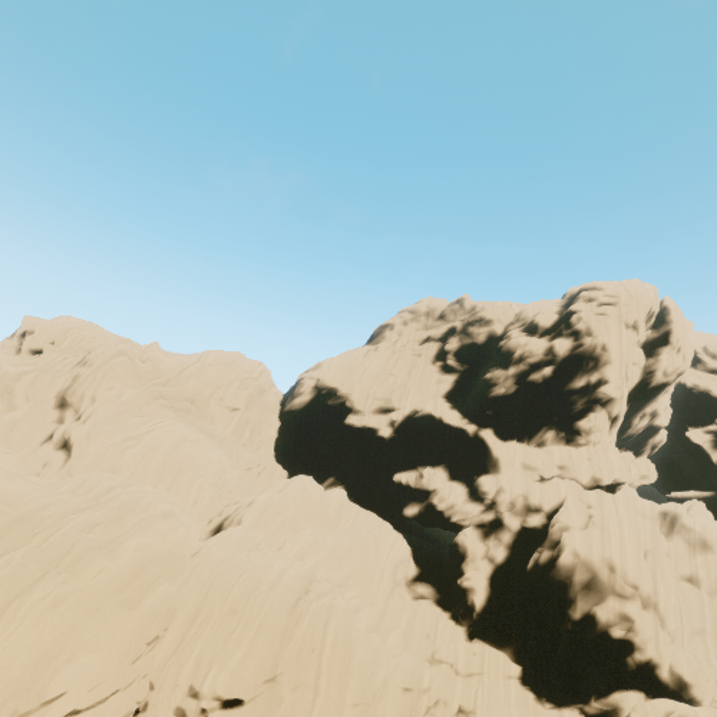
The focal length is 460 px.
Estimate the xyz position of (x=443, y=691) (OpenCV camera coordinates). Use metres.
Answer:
(5.22, 20.14, 28.04)

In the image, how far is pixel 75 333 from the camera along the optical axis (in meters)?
49.3

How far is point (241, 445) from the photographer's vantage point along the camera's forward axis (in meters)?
46.4

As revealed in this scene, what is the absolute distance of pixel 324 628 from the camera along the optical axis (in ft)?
79.2

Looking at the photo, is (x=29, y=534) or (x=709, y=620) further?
(x=709, y=620)

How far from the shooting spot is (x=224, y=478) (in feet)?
126

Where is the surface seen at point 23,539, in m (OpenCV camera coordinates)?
(-14.23, 7.73, 20.36)

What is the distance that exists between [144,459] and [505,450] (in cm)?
2788

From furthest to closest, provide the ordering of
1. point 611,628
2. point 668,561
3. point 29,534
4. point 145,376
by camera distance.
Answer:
1. point 145,376
2. point 668,561
3. point 611,628
4. point 29,534

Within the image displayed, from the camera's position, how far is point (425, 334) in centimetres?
5653

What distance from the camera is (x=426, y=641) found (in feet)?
103

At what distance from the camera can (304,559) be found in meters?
29.9

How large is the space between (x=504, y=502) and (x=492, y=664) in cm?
1050

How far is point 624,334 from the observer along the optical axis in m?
40.6

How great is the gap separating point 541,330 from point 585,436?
10669 mm

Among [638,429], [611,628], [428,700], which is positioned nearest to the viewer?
[428,700]

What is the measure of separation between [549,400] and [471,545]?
47.7ft

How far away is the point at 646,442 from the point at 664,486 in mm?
7387

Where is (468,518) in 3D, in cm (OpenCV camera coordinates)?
(865, 1249, 3585)

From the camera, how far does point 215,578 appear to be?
24414mm

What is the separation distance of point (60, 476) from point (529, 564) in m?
31.7

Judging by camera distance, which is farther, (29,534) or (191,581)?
(191,581)

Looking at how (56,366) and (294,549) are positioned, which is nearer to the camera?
(294,549)
